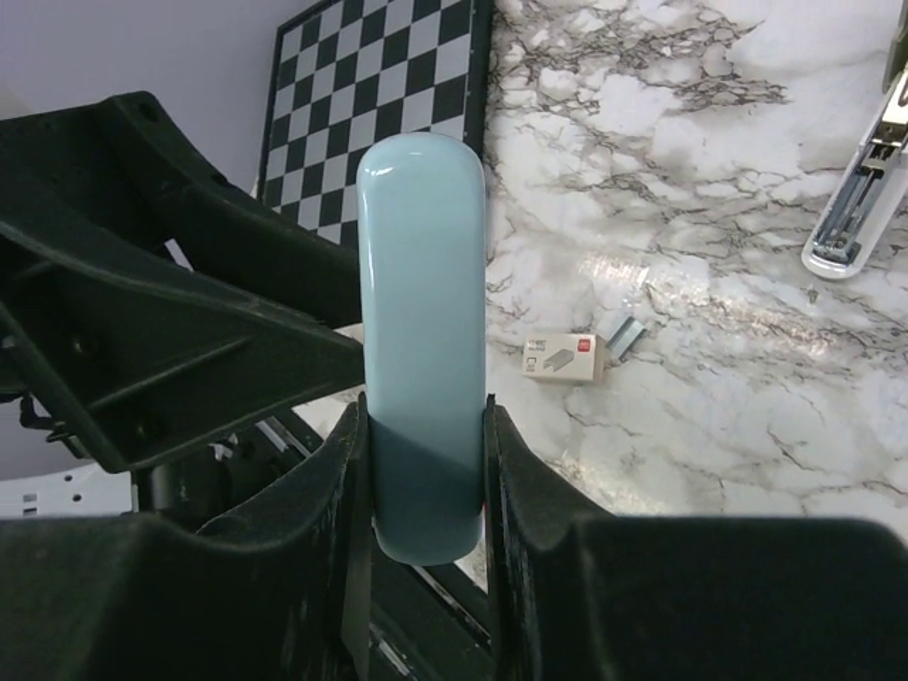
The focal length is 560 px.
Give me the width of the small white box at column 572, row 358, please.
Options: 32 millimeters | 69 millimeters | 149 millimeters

32 millimeters

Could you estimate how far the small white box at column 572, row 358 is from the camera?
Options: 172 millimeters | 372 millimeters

372 millimeters

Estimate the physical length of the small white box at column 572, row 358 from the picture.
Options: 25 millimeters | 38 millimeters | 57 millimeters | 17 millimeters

57 millimeters

